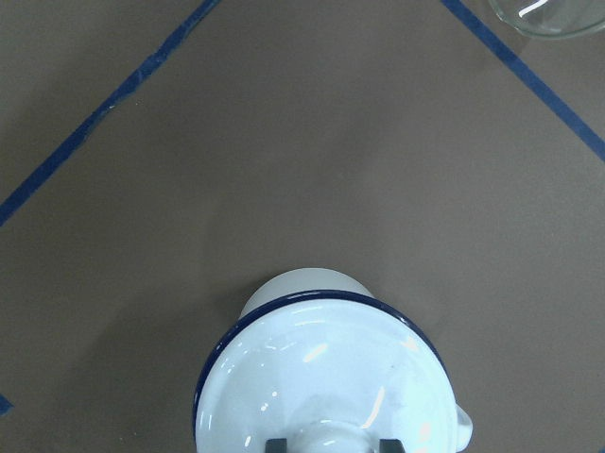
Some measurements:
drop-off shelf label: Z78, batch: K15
**The point at x=327, y=75 from the point at x=4, y=62, distance in cm? Return JSON.**
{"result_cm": 21.3}

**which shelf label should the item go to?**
Z78

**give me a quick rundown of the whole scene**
A white lid with a dark blue rim is in the lower middle, over a white object that's mostly hidden beneath it. Part of a clear glass item shows in the top right corner. The surface is grey-brown with strips of blue tape on it.

**Estimate the distance that separates the point at x=143, y=36 and the white knobbed lid at x=321, y=377. (Unit: cm) Return JSON.**
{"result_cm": 24.6}

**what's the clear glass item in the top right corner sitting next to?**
It's next to a strip of blue tape on the table.

**Where along the depth axis is the white knobbed lid at x=321, y=377, counting from the camera in cm? Return JSON.**
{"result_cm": 16.9}

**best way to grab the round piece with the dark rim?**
Grip it by its center knob, gently.

